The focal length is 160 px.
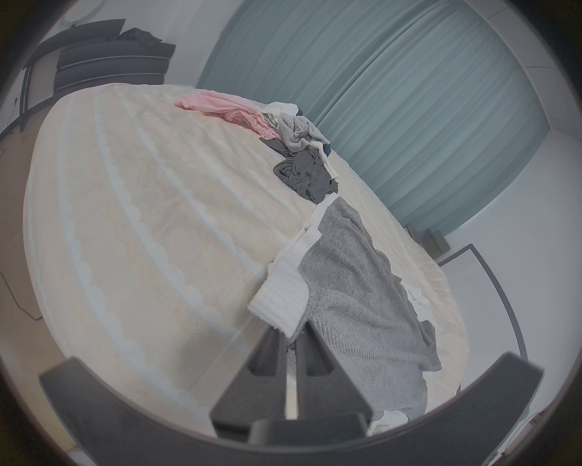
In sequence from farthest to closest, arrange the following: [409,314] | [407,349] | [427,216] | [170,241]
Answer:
1. [427,216]
2. [409,314]
3. [407,349]
4. [170,241]

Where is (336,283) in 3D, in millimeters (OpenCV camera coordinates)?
(72, 78, 233)

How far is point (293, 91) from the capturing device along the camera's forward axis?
1.128m

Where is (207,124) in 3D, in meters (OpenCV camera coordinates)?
(-0.211, -0.276, 0.325)

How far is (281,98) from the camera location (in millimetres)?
1196

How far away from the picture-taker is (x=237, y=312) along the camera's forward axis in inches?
5.91

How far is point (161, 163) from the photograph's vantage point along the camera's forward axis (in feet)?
0.619

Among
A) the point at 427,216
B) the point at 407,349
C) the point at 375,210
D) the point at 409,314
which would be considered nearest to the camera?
the point at 407,349

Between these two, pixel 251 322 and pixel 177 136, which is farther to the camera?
pixel 177 136

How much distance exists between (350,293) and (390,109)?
1501 millimetres

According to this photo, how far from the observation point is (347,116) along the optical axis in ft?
3.641

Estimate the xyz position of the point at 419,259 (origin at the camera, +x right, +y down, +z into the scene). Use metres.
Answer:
(0.878, 0.178, 0.869)

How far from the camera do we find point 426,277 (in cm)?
66.2

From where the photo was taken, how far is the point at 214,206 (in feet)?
0.685

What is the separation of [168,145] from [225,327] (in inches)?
11.92

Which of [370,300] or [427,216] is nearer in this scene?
[370,300]

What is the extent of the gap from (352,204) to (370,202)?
32.3 centimetres

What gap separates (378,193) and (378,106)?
31.09 inches

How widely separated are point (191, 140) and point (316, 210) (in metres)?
0.307

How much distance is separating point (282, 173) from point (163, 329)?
0.366m

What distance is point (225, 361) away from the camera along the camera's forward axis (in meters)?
0.115

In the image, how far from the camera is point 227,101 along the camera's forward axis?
1.170 feet

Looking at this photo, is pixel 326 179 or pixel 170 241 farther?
pixel 326 179
